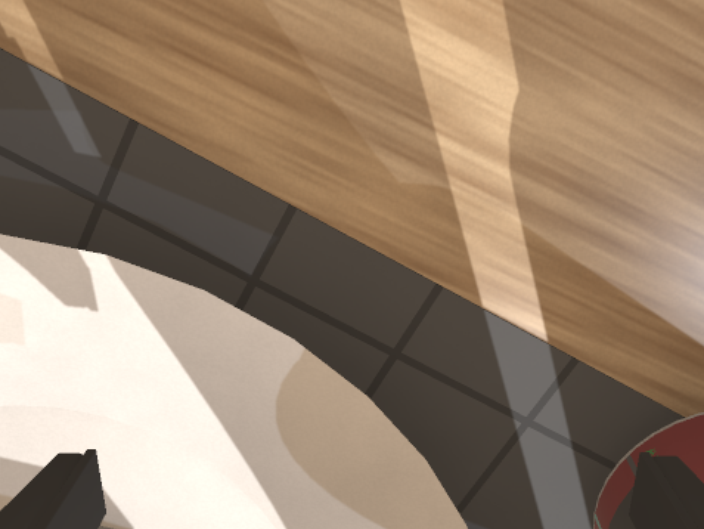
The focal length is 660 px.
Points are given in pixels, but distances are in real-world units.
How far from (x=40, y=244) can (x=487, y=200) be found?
95 mm

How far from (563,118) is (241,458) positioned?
4.38 inches

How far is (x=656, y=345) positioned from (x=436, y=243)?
0.195 ft

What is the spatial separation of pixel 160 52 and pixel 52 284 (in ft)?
0.177

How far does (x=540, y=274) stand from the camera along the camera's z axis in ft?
0.502

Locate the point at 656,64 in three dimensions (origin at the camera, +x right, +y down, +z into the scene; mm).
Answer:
(63, -41, 135)

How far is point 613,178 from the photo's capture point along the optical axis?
144mm

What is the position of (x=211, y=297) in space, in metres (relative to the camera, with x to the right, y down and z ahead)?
(-0.029, 0.007, 0.138)

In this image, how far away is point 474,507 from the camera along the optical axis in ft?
0.581

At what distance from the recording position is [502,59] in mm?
137

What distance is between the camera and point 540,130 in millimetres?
141

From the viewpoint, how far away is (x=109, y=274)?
138 mm

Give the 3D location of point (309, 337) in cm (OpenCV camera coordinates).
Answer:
(-1.0, 1.8, 16.2)

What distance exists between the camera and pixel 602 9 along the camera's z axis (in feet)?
0.434

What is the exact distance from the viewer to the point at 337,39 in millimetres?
137

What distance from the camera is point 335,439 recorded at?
6.02 inches
